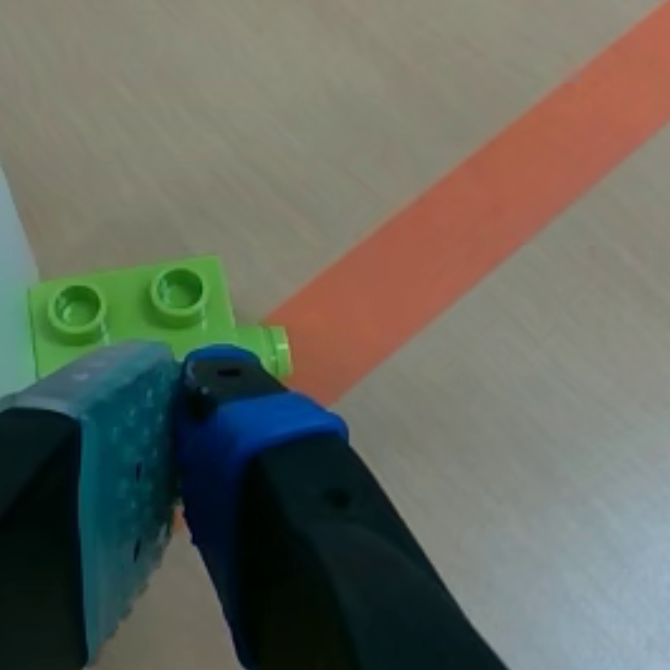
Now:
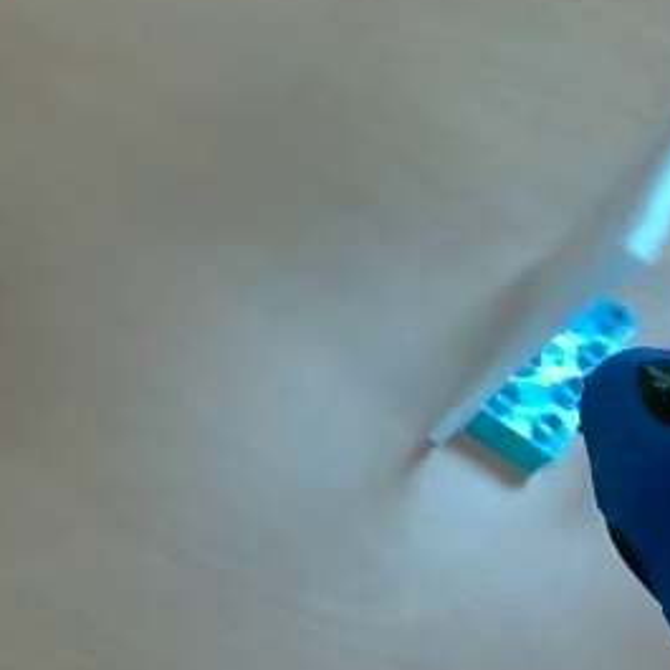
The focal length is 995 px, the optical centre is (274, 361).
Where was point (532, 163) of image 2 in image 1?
out of view
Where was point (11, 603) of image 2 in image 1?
out of view
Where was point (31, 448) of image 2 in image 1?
out of view
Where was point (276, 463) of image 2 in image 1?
out of view
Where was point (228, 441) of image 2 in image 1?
out of view
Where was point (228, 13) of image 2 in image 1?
out of view
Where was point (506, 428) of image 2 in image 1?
out of view
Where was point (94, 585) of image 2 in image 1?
out of view
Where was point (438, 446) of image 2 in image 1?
out of view
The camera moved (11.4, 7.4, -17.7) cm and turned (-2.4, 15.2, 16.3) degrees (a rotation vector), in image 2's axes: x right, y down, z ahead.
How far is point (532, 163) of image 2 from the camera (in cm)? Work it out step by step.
Same point in image 1: out of view, so can't triangulate
Depth ≈ 38.3 cm
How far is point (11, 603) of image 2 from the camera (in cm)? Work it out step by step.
Same point in image 1: out of view, so can't triangulate
Depth ≈ 30.1 cm
